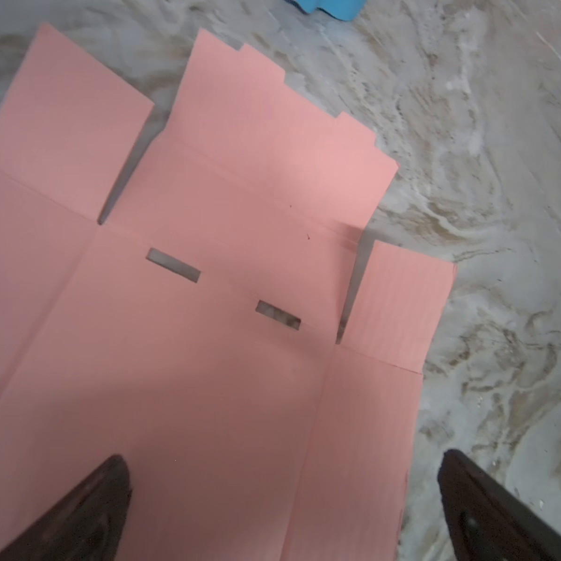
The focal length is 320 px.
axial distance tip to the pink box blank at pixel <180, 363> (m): 0.026
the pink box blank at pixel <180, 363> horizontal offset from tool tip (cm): 3.4 left
